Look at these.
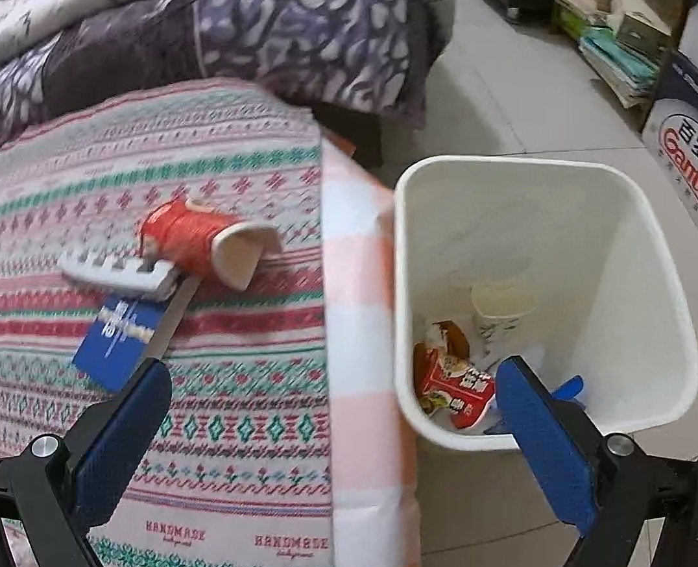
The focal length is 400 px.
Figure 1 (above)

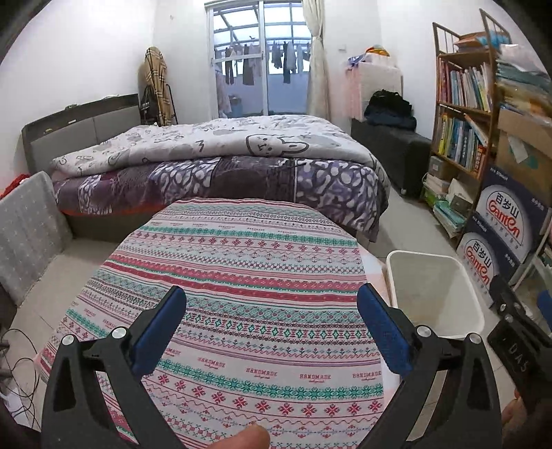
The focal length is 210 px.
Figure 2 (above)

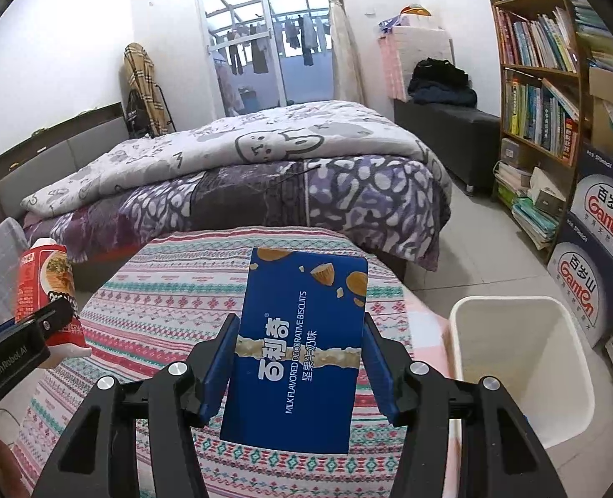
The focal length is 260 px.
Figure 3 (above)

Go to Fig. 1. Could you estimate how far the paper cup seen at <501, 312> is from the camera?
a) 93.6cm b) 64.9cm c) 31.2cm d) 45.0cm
d
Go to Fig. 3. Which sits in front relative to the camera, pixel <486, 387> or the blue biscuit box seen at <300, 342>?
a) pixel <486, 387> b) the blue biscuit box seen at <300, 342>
a
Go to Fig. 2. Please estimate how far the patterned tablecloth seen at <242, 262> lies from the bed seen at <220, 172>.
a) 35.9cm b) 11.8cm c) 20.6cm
a
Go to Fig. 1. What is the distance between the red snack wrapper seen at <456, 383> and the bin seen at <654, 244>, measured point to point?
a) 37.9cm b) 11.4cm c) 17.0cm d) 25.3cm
d
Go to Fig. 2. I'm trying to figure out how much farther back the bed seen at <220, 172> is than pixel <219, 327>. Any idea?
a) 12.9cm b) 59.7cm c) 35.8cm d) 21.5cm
c
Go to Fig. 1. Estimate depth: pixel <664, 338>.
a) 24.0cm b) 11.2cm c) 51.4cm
a
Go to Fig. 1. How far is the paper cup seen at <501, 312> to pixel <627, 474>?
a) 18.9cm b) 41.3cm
b
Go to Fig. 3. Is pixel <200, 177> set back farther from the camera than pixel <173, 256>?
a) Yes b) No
a
